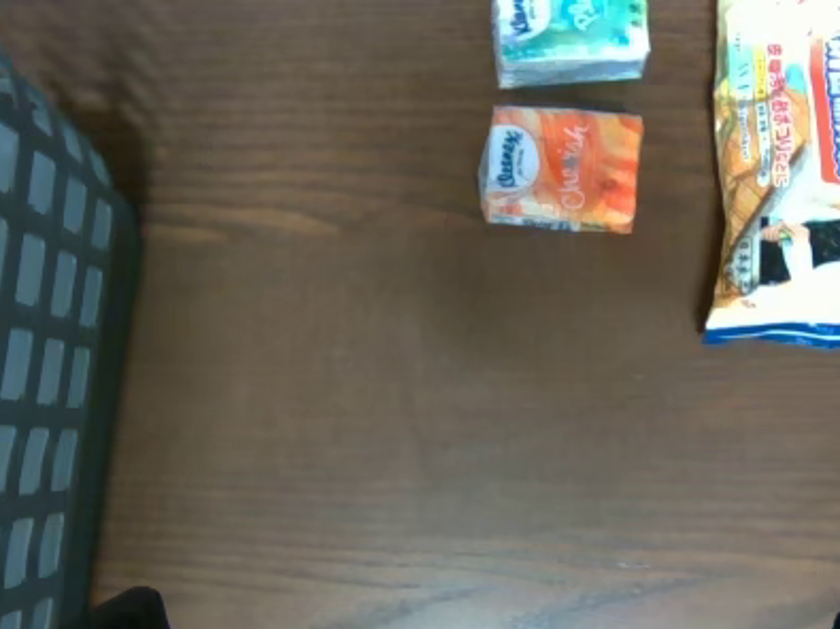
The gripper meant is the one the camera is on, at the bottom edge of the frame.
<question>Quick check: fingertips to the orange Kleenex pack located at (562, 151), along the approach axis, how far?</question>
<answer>27.0 centimeters.</answer>
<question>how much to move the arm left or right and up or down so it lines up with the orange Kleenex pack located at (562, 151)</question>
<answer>Right by 3.2 centimeters and up by 2.7 centimeters.</answer>
